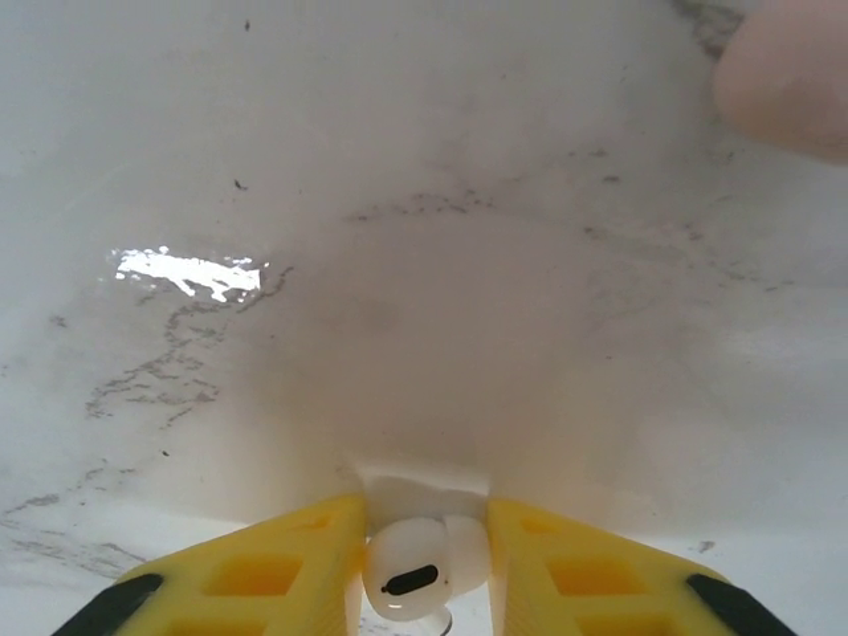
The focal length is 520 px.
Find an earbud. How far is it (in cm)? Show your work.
Position in the image: (422, 562)
Endpoints: (364, 573), (489, 564)
Span in the image = √((489 - 364)² + (573 - 564)²) = 125 px
Physical span ≈ 2.1 cm
Depth = focal length · physical span / span in the image = 520 · 2.1 / 125 = 8.7 cm
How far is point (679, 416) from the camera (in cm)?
7.9
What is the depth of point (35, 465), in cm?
8.8
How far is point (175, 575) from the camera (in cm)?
6.3
